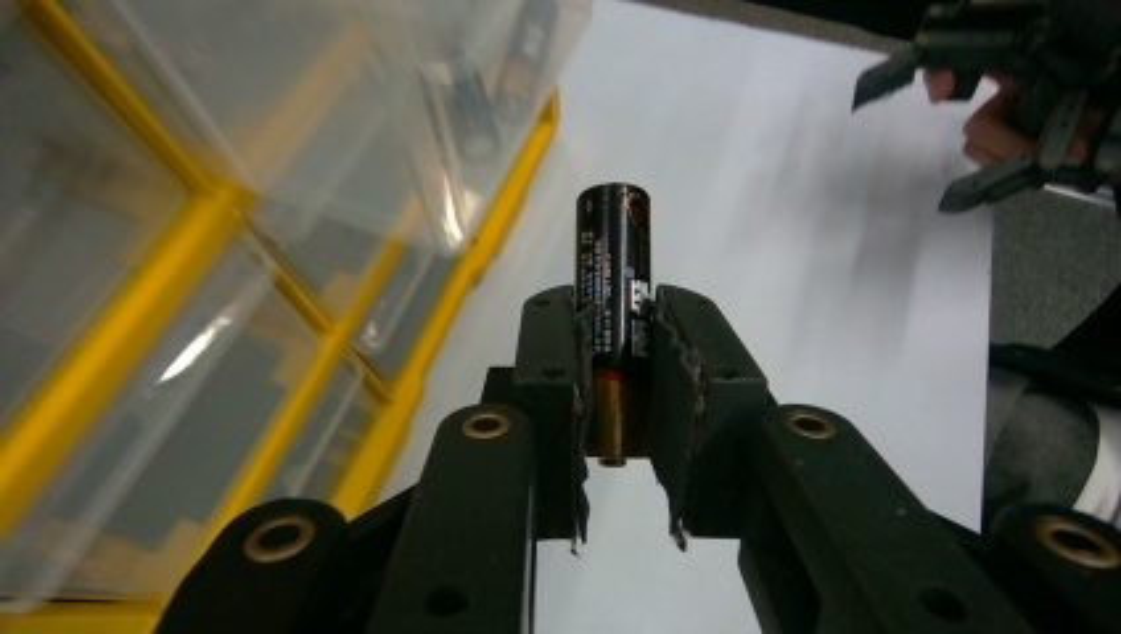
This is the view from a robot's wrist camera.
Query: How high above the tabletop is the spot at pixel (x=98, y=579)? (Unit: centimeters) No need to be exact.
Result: It's 16 cm up.
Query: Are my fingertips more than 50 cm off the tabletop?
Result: Nope
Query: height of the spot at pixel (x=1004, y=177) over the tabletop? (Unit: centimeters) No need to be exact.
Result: Its height is 12 cm.
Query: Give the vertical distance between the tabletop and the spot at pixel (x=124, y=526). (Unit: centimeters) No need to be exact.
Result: Its height is 16 cm.
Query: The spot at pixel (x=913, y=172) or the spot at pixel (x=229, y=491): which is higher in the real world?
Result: It's the spot at pixel (x=229, y=491).
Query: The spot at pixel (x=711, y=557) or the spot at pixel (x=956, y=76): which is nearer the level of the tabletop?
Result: The spot at pixel (x=711, y=557) is lower.
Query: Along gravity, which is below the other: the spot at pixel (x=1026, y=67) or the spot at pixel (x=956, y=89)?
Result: It's the spot at pixel (x=956, y=89).
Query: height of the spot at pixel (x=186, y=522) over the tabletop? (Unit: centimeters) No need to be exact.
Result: It's 13 cm up.
